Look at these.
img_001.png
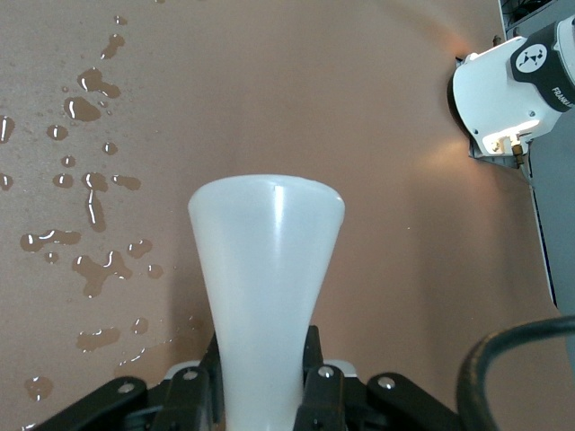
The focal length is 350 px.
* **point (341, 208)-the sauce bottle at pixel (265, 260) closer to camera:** The sauce bottle at pixel (265, 260).
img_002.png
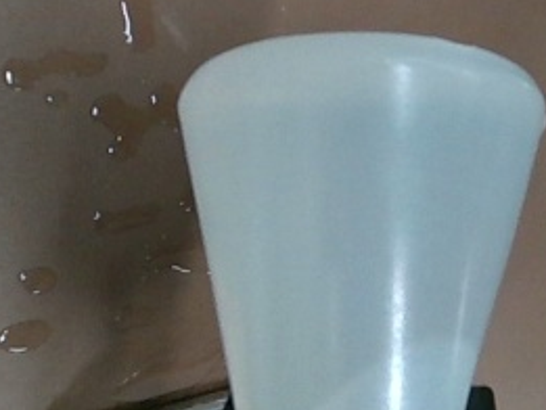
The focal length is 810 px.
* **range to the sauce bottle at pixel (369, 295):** 0.14 metres.
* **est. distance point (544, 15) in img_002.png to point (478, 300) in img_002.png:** 0.27 metres.
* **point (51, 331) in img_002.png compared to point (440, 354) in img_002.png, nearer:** Point (440, 354) in img_002.png.
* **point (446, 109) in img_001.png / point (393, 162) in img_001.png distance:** 0.18 metres.
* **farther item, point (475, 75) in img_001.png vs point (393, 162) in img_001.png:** Point (475, 75) in img_001.png.
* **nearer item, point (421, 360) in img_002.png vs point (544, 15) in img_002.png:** Point (421, 360) in img_002.png.
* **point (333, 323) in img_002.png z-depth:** 0.14 metres.
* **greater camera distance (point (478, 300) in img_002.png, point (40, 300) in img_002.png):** Point (40, 300) in img_002.png.
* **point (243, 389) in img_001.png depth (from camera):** 0.13 metres.
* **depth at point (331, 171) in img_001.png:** 0.40 metres.
